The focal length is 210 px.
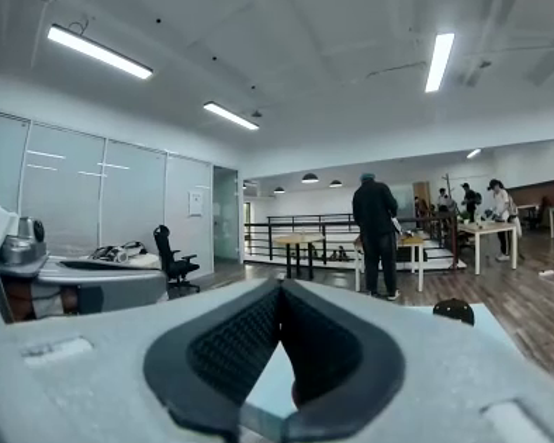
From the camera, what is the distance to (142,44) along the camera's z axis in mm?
1971

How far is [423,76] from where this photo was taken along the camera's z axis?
8.983 feet

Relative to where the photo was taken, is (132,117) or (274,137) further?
(274,137)

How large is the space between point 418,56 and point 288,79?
228.9cm

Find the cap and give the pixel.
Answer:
[452, 311]

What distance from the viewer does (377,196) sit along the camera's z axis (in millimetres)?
2508

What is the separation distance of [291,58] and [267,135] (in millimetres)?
2232

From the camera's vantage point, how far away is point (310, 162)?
4.341 m

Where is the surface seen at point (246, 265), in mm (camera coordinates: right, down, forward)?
(-692, 1014, 4942)

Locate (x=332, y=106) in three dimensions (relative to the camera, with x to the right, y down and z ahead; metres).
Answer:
(1.208, -2.437, 3.977)

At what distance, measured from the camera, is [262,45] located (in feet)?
7.785

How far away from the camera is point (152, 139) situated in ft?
10.032

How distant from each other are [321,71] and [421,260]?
11.085 feet

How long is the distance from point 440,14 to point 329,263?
4639 millimetres

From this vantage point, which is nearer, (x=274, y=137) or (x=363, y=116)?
(x=363, y=116)

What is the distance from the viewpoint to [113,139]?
8.150ft

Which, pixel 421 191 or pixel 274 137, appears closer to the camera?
pixel 274 137

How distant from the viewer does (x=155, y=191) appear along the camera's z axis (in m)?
3.203
